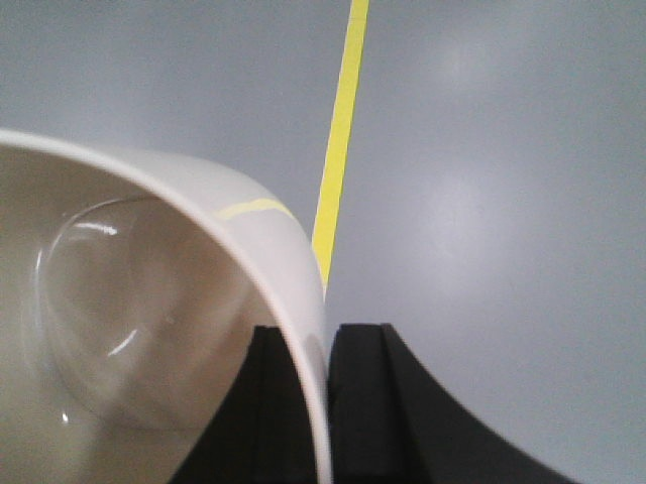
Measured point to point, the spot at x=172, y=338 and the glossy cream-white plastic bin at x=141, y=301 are 0.017 metres apart.
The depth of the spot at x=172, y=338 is 0.184 metres.
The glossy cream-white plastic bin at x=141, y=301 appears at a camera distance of 0.184 metres.
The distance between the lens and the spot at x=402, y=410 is 0.082 metres.
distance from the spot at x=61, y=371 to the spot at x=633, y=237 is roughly 1.344 metres
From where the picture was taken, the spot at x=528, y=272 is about 1.177 metres away.
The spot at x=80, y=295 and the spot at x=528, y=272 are 1.151 metres apart.
